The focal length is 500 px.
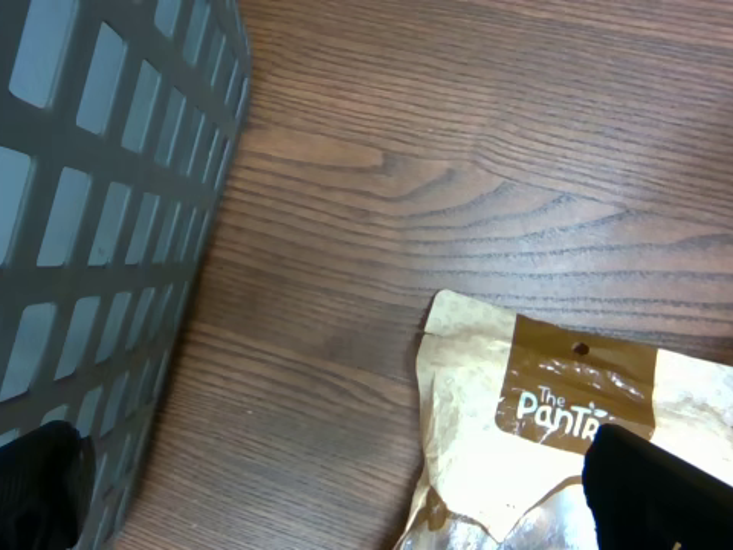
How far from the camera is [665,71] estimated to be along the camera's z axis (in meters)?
0.271

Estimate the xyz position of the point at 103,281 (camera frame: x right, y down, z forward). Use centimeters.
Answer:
(-9.0, 0.2, 16.2)

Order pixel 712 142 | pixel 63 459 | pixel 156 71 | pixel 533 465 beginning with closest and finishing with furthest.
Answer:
pixel 63 459 → pixel 156 71 → pixel 533 465 → pixel 712 142

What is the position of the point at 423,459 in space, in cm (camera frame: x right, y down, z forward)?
(2.9, 9.5, 25.8)

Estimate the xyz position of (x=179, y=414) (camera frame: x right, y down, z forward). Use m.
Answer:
(-0.112, 0.084, 0.287)

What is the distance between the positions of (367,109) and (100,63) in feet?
0.573

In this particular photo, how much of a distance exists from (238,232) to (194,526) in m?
0.177

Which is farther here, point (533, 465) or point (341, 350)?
point (341, 350)

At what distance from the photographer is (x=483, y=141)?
276 millimetres

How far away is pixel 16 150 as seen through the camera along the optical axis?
0.103 metres

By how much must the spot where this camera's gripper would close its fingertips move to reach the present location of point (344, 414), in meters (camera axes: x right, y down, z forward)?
(-0.004, 0.045, 0.187)

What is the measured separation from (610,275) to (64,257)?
10.04 inches

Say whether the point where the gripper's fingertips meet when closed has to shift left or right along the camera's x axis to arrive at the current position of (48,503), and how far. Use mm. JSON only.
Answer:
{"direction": "left", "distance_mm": 45}

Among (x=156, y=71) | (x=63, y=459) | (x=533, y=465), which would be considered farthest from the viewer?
(x=533, y=465)

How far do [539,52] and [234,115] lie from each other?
16.7 centimetres

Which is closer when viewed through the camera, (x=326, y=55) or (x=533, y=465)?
(x=533, y=465)

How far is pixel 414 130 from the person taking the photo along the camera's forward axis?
0.278 m

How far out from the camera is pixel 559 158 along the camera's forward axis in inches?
10.80

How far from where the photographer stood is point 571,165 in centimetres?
27.4

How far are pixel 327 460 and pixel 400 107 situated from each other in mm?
203

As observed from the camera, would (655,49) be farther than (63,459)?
Yes

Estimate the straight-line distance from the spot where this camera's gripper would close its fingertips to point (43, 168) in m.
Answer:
0.093

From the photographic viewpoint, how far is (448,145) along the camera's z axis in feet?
0.910

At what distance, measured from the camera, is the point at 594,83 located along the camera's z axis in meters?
0.273

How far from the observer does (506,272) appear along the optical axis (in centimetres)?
27.6

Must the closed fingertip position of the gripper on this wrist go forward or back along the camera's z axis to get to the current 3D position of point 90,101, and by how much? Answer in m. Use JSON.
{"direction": "forward", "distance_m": 0.031}

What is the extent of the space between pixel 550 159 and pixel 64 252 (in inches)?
9.36
